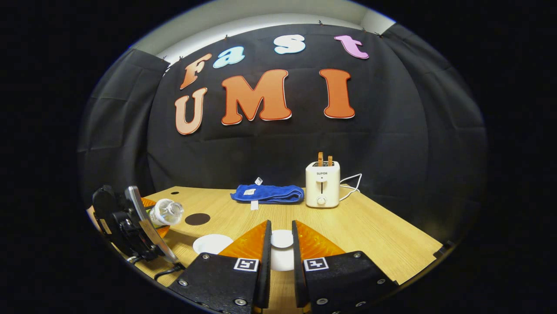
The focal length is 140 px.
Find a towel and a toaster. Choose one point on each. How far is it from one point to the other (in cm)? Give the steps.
Towel: pixel (267, 193), depth ≈ 56.0 cm
Toaster: pixel (322, 185), depth ≈ 41.5 cm
Offset in the image plane ≈ 19.3 cm
Depth offset = 56.0 - 41.5 = 14.5 cm
Straight-line distance = sqrt(offset in the image plane^2 + depth offset^2) = sqrt(19.3^2 + 14.5^2) = 24.1 cm
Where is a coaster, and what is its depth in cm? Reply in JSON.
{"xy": [197, 219], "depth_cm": 36.8}
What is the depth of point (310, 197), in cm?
44.4
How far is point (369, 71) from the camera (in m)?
0.455
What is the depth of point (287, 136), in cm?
62.7
